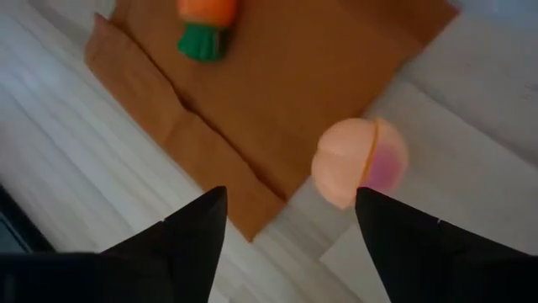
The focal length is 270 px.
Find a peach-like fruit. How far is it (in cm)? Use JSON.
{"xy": [358, 162], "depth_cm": 13.7}
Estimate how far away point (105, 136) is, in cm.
28.8
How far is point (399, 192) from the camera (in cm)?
17.4
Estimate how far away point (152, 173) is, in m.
0.266
